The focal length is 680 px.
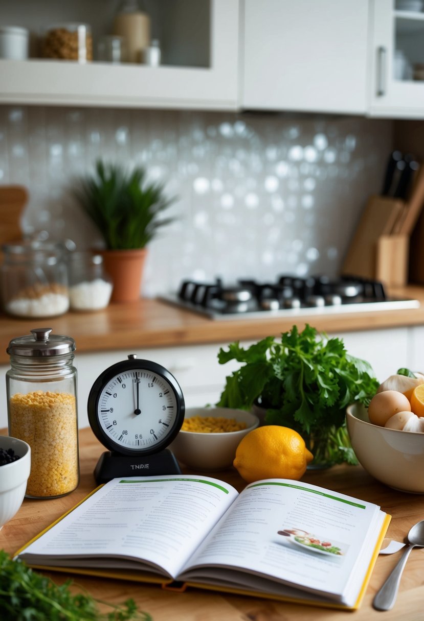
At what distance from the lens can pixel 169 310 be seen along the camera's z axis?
2.46 m

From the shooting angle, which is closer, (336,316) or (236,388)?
(236,388)

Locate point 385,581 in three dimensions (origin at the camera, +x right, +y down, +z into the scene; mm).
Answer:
(197, 308, 773)

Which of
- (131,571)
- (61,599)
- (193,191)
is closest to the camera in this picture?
(61,599)

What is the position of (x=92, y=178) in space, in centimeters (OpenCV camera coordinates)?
(-44, -49, 253)

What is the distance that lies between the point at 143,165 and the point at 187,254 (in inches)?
15.7

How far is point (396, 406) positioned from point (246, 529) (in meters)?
0.31

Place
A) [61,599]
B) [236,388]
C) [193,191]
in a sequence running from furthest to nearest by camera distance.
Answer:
1. [193,191]
2. [236,388]
3. [61,599]

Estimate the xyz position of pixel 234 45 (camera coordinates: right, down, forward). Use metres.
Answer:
(0.08, -0.90, 2.32)

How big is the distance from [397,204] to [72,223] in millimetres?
1356

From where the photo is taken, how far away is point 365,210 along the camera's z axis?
3.08m

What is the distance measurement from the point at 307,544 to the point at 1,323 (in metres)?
1.57

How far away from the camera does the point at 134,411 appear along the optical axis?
1.03 meters

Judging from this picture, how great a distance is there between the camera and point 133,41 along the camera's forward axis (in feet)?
7.62

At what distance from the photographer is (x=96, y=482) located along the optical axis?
1.04 metres

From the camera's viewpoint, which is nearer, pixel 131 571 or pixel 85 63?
pixel 131 571

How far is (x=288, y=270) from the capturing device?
3014 mm

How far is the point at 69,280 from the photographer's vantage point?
2406 millimetres

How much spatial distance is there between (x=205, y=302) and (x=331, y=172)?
3.26ft

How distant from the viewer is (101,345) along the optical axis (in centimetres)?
203

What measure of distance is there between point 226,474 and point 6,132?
5.85ft

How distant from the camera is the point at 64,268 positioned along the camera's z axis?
2320 millimetres

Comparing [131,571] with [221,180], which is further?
[221,180]
